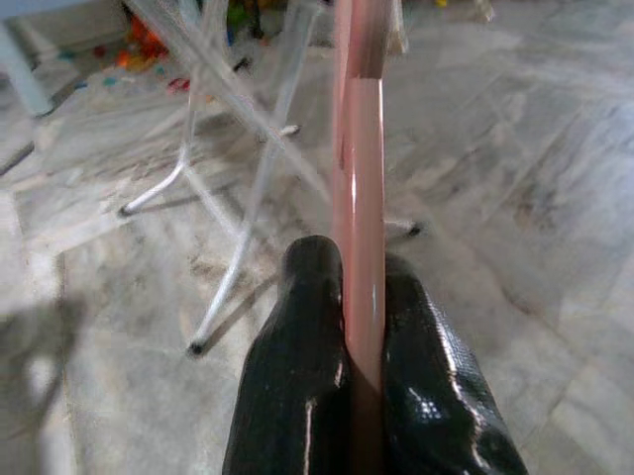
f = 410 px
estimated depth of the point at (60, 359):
84.2 cm.
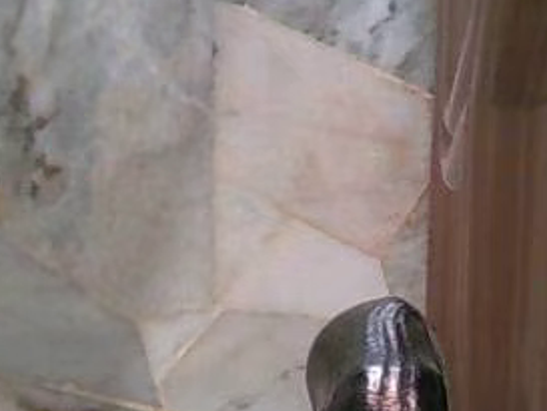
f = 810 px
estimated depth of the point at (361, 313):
8.5 cm.
